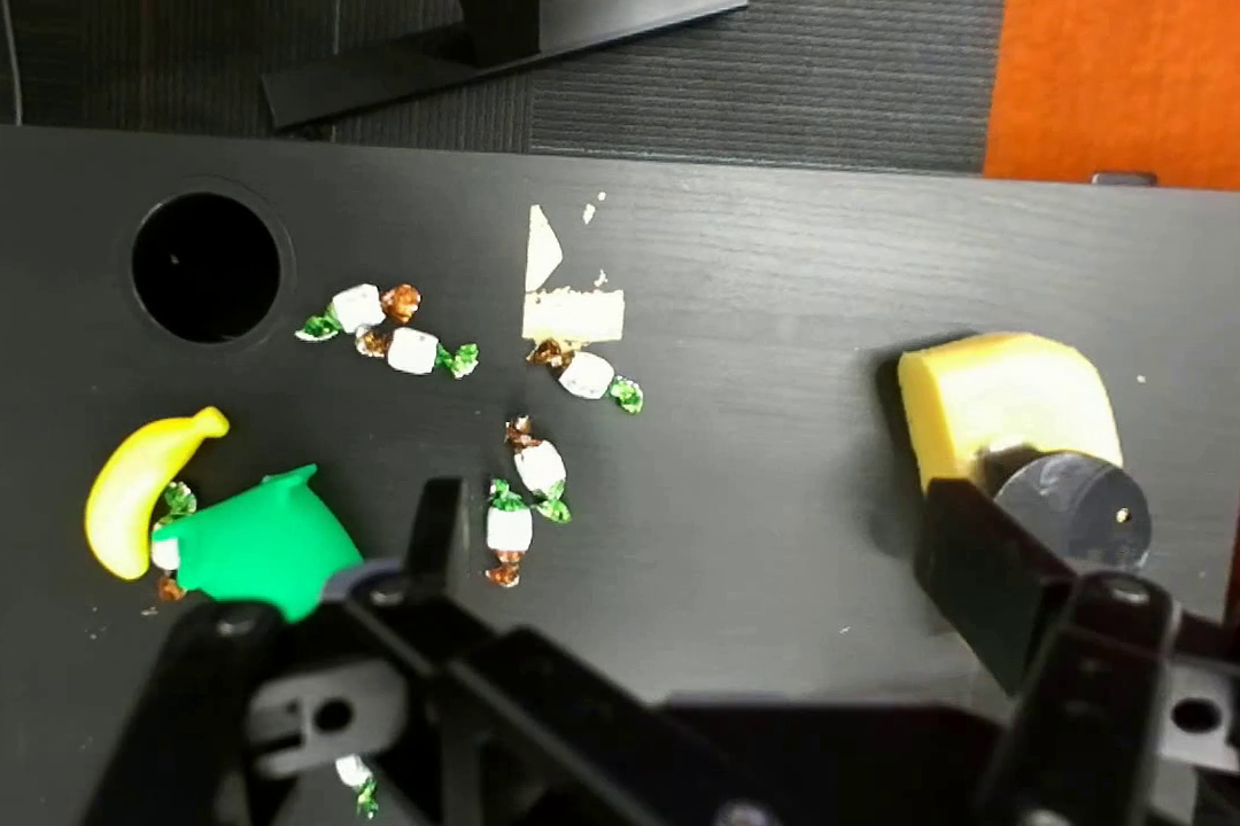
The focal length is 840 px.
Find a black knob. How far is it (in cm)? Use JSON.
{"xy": [1075, 508], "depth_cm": 35.3}
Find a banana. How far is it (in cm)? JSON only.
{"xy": [137, 497], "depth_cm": 41.3}
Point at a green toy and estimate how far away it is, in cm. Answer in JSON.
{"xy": [258, 550], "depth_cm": 38.0}
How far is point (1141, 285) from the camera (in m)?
0.422
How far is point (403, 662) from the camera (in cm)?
10.1
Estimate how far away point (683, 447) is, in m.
0.433
